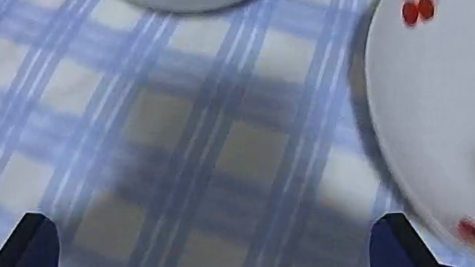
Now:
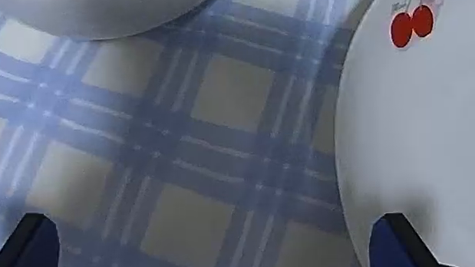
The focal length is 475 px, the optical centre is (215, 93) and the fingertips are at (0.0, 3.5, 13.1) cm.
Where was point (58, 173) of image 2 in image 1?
[148, 112]
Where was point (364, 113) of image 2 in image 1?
[384, 69]
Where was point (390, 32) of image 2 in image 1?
[401, 14]
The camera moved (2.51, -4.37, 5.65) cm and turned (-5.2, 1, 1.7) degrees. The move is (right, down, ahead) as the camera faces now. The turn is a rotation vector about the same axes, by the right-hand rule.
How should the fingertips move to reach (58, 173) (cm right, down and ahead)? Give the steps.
In image 1: (148, 112)
Lens distortion: small
Corrected for the turn = (148, 112) rotated by (5.2, -1, -1.7) degrees = (139, 71)
Disparity in y = 71 - 173 = -102 px
Pixels from centre = 71 - 93 = -22 px
Depth = (focal length * move down - pixels from centre * move ahead) / disparity = (475 * (-4.37) - (-22) * 5.65) / (-102) = (-2075.75 - (-124.3)) / (-102) = -1951.45 / (-102) = 19.1 cm
Right of the camera ~ -6.7 cm
Down from the camera ~ 3.4 cm
From the fingertips = (right, down, depth) - fingertips = (-6.7, 3.4, 19.1) - (0.0, 3.5, 13.1) = (-6.7, -0.1, 6.0) cm
Is that point where the fingertips would close? no
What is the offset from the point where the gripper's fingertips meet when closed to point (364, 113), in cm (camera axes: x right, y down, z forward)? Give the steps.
In image 1: (384, 69)
Lens distortion: small
Corrected for the turn = (384, 69) rotated by (5.2, -1, -1.7) degrees = (375, 21)
Disparity in y = 21 - 113 = -92 px
Pixels from centre = 21 - 93 = -72 px
Depth = (focal length * move down - pixels from centre * move ahead) / disparity = (475 * (-4.37) - (-72) * 5.65) / (-92) = (-2075.75 - (-406.8)) / (-92) = -1668.95 / (-92) = 18.1 cm
Right of the camera ~ 5.9 cm
Down from the camera ~ 0.8 cm
From the fingertips = (right, down, depth) - fingertips = (5.9, 0.8, 18.1) - (0.0, 3.5, 13.1) = (5.9, -2.7, 5.0) cm
Is that point where the fingertips would close? no
